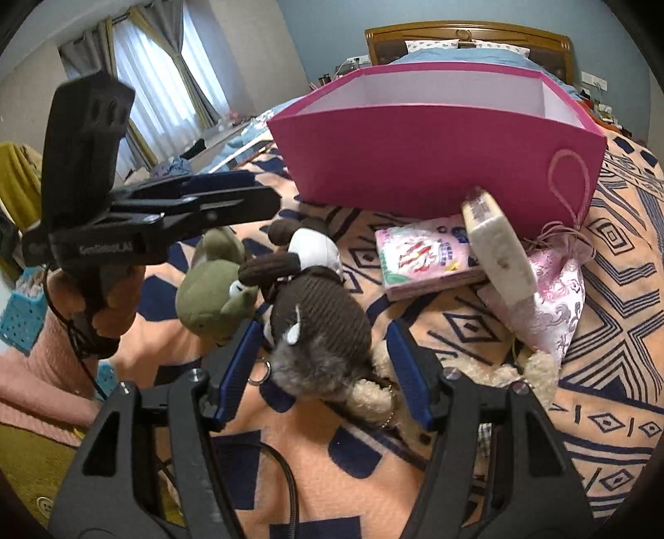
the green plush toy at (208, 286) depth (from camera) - 0.16 metres
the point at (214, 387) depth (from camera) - 0.07 metres
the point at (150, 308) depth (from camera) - 0.25 metres
